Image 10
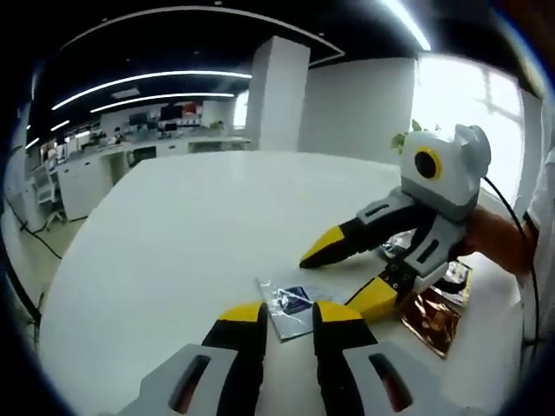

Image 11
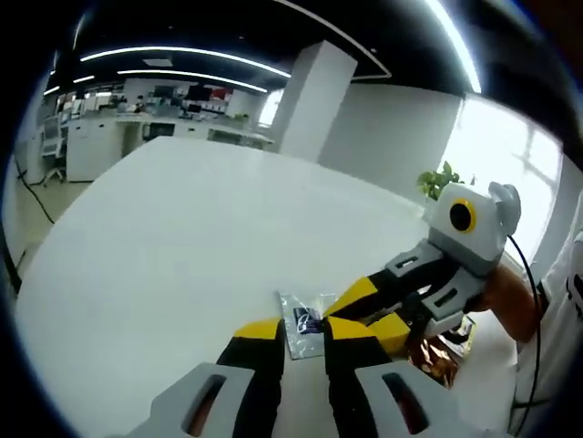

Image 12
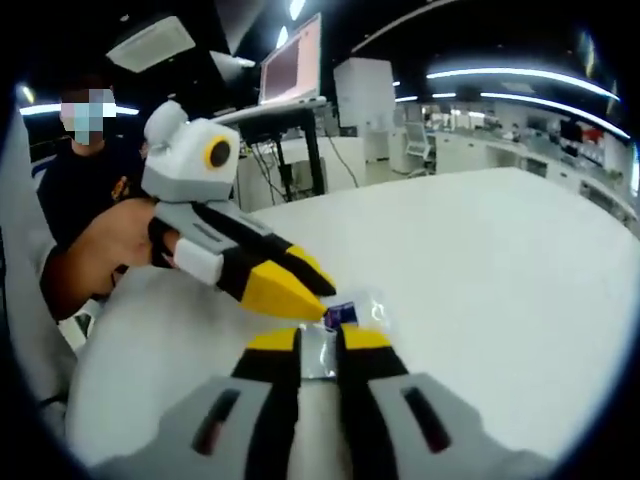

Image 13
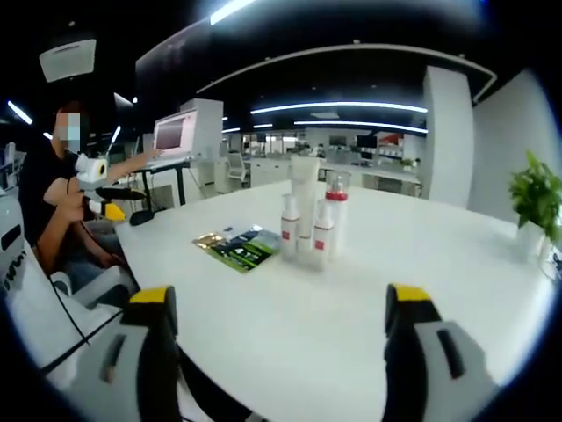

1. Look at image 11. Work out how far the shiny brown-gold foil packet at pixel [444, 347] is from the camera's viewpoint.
The distance from the camera to the shiny brown-gold foil packet at pixel [444, 347] is 12.8 cm.
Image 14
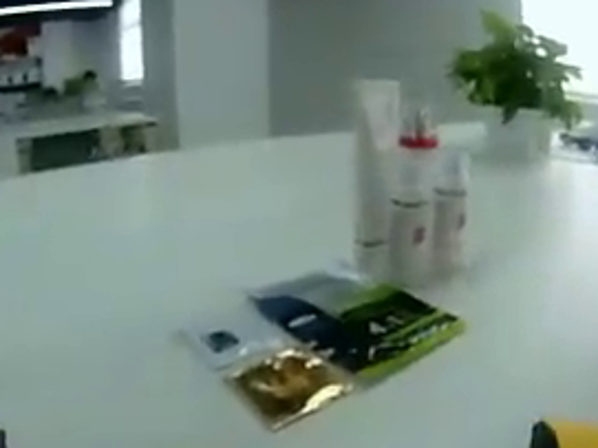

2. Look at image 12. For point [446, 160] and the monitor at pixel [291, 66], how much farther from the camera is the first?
The additional distance from the camera to point [446, 160], beyond the monitor at pixel [291, 66], is 178.7 cm.
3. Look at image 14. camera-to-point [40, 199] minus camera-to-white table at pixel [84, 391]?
The distance from the camera to point [40, 199] exceeds that to the white table at pixel [84, 391] by 45.5 cm.
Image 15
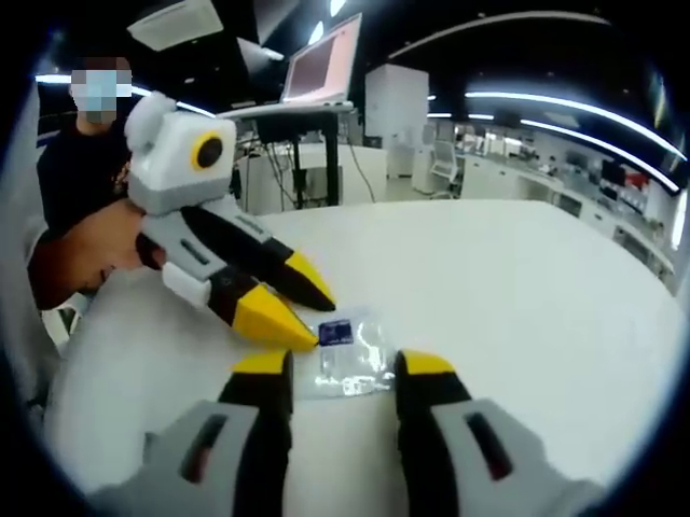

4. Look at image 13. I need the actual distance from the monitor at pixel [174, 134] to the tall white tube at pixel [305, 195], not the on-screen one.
From the monitor at pixel [174, 134] to the tall white tube at pixel [305, 195] it is 80.4 cm.
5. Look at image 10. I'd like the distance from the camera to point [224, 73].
Point [224, 73] has a depth from the camera of 317.3 cm.
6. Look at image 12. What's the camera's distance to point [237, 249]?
Point [237, 249] appears at a camera distance of 12.6 cm.
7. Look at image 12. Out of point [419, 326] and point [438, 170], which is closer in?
Comparing point [419, 326] and point [438, 170], the smaller distance from the camera belongs to point [419, 326].
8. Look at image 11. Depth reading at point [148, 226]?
Measured from the camera, point [148, 226] is 14.0 cm away.
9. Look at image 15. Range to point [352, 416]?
The estimated depth of point [352, 416] from the camera is 9.3 cm.
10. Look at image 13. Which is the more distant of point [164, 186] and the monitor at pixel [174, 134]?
Of point [164, 186] and the monitor at pixel [174, 134], the one farther from the camera is point [164, 186].
